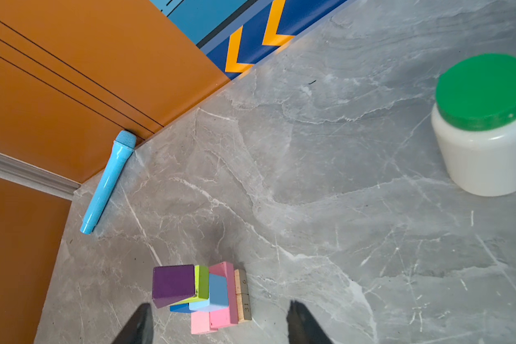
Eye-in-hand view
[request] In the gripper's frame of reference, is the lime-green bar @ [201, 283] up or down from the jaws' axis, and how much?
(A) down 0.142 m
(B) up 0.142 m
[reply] A
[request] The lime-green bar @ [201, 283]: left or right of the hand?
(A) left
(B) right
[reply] A
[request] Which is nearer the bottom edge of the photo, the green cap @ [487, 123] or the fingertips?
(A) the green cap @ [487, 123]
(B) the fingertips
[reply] B
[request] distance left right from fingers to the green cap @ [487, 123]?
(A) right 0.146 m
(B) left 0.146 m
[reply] A
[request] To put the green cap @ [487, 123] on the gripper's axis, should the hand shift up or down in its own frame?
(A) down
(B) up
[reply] B
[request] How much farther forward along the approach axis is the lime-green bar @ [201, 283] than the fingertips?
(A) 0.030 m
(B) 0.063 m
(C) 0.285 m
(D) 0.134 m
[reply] D
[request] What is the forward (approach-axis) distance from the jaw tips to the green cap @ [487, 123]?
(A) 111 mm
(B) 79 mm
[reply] B
